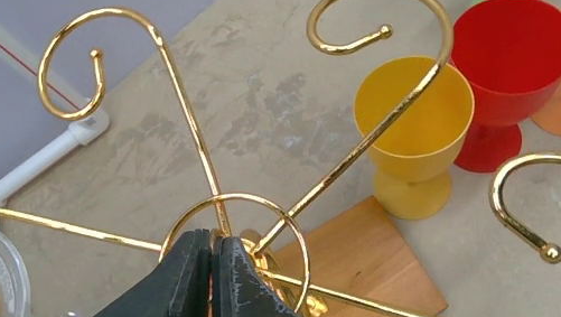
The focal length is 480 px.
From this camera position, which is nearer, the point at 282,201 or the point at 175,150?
the point at 282,201

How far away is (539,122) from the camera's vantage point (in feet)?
1.625

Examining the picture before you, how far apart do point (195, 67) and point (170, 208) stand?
19.1 cm

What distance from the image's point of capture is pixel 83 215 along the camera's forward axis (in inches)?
22.29

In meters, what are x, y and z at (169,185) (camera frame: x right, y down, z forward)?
(-0.132, 0.032, 0.559)

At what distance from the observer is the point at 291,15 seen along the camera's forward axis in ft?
2.034

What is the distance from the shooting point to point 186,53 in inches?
24.91

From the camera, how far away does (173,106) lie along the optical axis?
60.3cm

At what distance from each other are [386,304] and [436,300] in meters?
0.042

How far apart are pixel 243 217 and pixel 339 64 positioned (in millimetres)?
213

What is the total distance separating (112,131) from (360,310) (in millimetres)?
375

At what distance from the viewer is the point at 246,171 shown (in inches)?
21.40

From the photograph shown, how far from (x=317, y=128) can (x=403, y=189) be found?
0.124 metres

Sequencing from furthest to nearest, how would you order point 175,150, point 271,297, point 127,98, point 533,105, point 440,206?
point 127,98 > point 175,150 > point 440,206 > point 533,105 > point 271,297

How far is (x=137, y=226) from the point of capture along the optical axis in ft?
1.790

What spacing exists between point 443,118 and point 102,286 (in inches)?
15.57

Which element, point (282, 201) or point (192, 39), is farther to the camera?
point (192, 39)

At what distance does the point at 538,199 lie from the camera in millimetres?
469

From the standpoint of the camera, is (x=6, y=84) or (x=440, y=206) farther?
(x=6, y=84)

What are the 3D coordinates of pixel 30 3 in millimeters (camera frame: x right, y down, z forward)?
(-268, -166, 492)

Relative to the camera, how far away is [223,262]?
113mm

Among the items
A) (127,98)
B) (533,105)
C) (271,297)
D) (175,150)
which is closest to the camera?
(271,297)

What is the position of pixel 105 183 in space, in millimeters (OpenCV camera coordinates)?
(-217, 30, 578)
